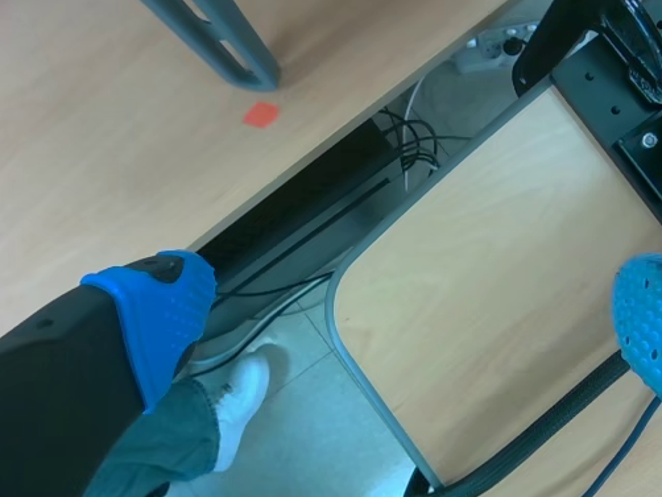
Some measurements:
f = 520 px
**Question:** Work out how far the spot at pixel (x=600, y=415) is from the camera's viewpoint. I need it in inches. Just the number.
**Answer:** 13.8

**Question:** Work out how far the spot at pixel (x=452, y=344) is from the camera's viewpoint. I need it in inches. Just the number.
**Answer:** 14.7

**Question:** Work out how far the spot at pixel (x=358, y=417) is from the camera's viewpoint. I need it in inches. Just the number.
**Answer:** 44.5

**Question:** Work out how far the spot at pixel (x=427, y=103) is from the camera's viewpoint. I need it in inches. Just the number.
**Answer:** 42.8

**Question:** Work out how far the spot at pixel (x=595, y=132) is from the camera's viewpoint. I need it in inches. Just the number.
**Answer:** 13.9

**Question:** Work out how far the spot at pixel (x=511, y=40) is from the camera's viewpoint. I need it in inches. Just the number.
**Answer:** 40.3

